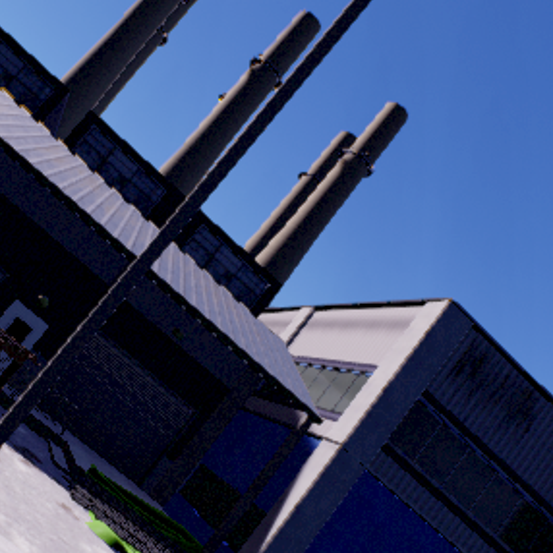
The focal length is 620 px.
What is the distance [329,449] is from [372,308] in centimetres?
639

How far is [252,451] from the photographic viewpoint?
67.1 ft

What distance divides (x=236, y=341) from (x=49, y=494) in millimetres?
7278

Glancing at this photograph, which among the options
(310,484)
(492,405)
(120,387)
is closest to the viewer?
(310,484)

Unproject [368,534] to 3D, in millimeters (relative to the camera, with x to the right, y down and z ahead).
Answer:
(2385, 7010, 16914)

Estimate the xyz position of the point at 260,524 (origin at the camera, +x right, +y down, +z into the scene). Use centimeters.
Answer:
(-48, 674, 1640)

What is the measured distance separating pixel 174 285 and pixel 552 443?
465 inches

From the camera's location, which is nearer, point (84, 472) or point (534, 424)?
point (84, 472)

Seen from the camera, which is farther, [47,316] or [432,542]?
[47,316]

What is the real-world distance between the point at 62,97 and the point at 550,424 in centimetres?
2057

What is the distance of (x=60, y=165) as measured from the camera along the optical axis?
18.1 metres

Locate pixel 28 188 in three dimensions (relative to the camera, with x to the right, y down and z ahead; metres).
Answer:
(-8.72, -3.09, 20.81)

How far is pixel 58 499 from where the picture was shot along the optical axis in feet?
38.4

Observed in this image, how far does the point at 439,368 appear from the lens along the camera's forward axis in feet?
58.7

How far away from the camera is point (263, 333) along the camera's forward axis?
22197 mm

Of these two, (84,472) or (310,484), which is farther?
(310,484)

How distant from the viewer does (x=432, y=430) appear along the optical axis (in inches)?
710

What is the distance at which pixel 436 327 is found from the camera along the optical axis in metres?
17.9

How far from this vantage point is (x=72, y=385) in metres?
21.1

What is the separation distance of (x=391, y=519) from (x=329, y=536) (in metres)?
1.86

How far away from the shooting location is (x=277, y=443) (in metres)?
19.6

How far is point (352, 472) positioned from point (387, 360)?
3331mm

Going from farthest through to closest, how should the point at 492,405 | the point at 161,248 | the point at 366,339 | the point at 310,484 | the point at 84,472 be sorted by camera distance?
the point at 366,339 → the point at 492,405 → the point at 310,484 → the point at 84,472 → the point at 161,248
